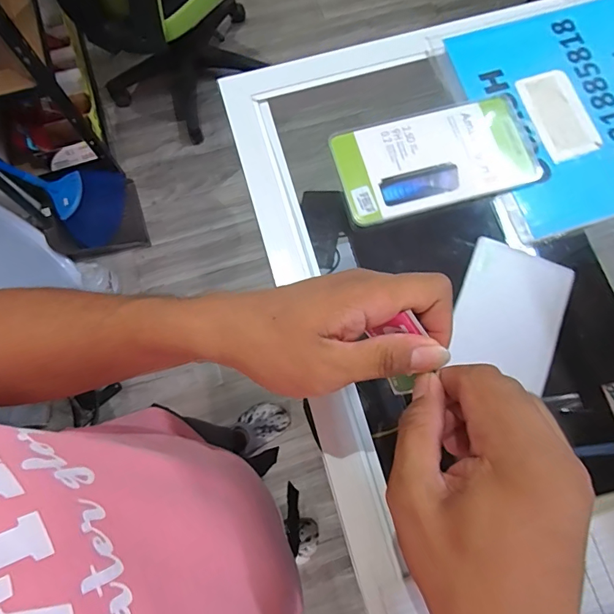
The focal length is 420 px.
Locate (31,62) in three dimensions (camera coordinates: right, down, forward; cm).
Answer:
(-64.8, -57.4, 99.5)

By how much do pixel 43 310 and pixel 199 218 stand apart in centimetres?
125.1

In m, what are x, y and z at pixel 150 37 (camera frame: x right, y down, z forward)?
(-0.434, -0.748, 1.172)

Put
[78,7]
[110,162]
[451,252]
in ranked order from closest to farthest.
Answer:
1. [451,252]
2. [78,7]
3. [110,162]

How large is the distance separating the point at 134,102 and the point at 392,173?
1564mm

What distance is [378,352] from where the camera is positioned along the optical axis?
22.2 cm

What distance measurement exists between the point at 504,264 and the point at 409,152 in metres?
0.126

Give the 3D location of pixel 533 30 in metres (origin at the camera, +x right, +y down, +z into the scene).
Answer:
(0.213, -0.259, 0.397)

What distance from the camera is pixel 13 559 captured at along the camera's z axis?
0.535 ft

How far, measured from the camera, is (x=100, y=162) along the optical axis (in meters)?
1.380

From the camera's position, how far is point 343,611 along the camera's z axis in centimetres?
117.7

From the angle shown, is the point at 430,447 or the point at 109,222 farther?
the point at 109,222

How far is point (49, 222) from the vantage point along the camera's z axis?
139.1 cm

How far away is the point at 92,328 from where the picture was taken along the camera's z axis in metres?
0.280

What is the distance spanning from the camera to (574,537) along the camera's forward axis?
0.578ft

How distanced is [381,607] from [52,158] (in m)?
1.473

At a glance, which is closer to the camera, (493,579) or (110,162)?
(493,579)

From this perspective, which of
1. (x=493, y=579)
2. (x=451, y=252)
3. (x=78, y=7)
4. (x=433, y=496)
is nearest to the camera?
(x=493, y=579)

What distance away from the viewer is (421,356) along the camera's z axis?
9.03 inches

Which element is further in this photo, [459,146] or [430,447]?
[459,146]

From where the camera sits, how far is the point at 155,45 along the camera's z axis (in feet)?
3.949

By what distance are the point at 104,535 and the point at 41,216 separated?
1449 millimetres

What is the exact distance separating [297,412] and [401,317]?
44.92 inches
